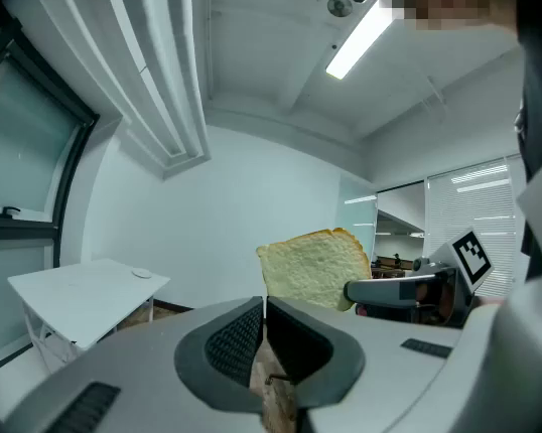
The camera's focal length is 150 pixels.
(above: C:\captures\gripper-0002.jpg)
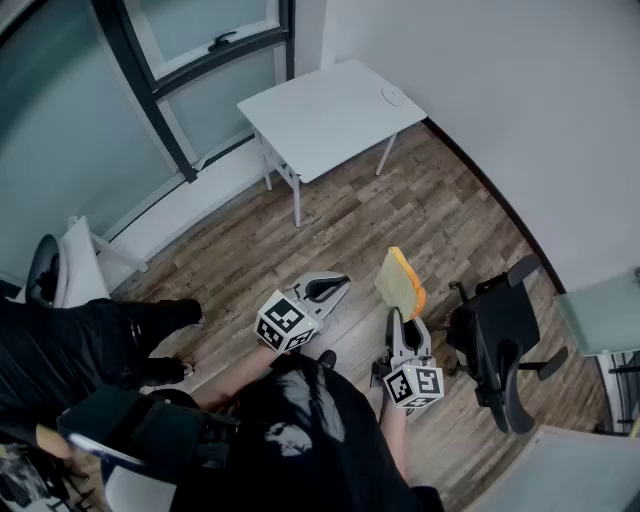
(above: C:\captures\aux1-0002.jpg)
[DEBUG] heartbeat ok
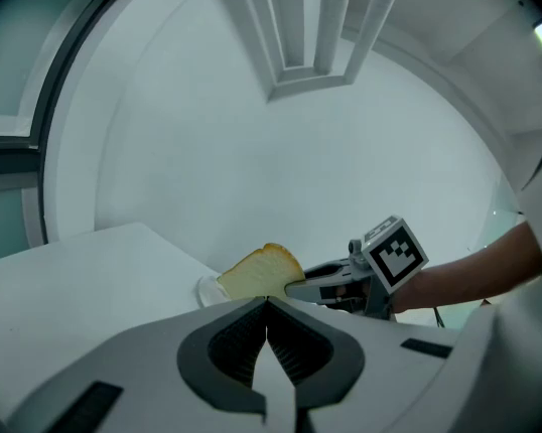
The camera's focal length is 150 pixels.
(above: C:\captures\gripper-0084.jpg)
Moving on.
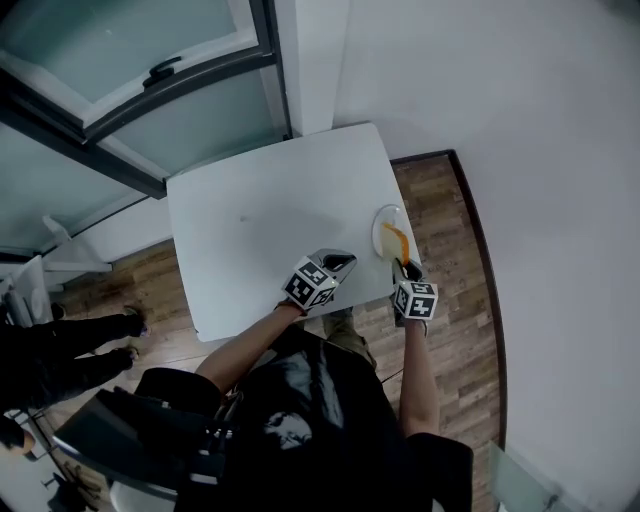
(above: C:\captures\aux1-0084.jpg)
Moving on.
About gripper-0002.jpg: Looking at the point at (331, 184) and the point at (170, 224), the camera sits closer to the point at (170, 224).
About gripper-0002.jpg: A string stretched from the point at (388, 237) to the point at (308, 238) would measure 4.23m.
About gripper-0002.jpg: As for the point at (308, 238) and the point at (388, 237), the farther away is the point at (388, 237).
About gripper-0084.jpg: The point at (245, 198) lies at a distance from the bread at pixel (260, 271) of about 0.88m.
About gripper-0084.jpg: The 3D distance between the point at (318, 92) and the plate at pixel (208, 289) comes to 1.29m.
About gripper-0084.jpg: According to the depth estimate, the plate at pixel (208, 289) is 0.32m from the camera.
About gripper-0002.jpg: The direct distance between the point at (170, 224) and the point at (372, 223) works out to 2.94m.
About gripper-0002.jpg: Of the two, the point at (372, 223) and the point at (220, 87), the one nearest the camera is the point at (220, 87).
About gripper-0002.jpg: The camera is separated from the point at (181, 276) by 1.54m.
